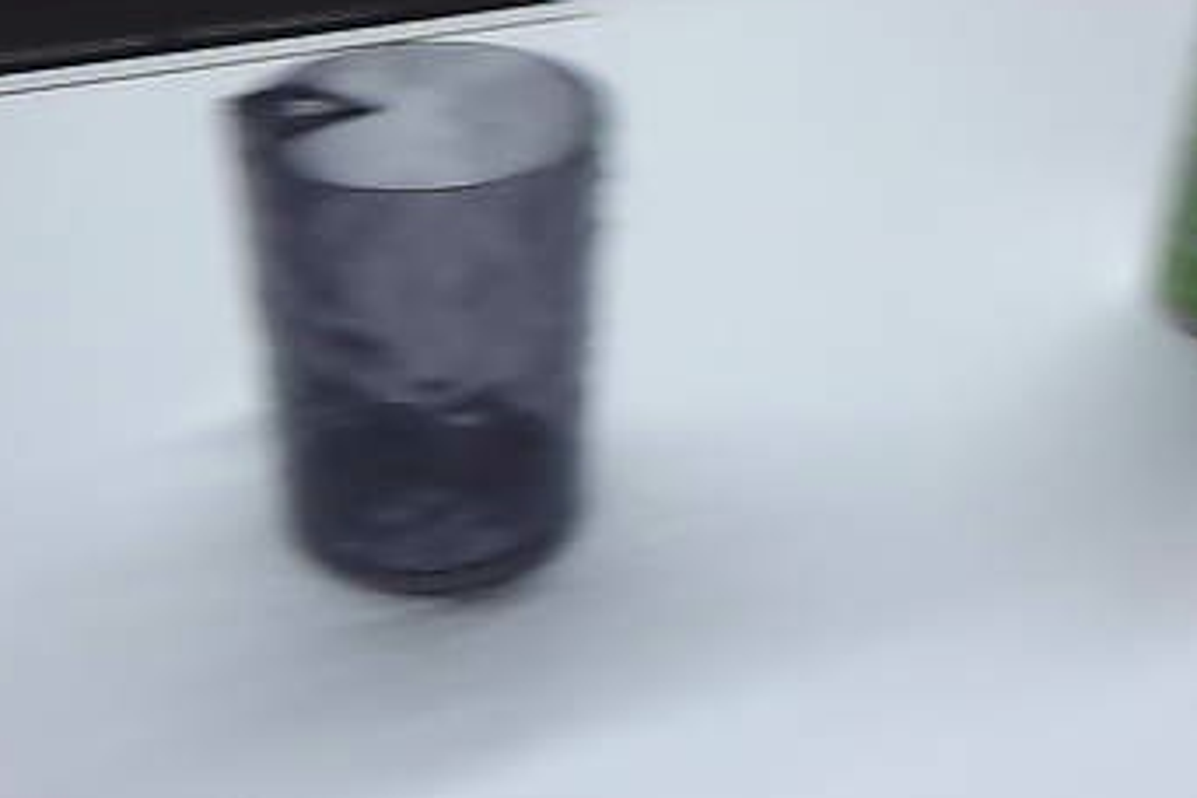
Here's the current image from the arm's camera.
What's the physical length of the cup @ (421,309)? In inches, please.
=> Around 4.8 inches
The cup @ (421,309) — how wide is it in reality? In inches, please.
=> Around 2.6 inches
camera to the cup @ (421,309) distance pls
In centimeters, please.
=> Around 30.7 centimeters
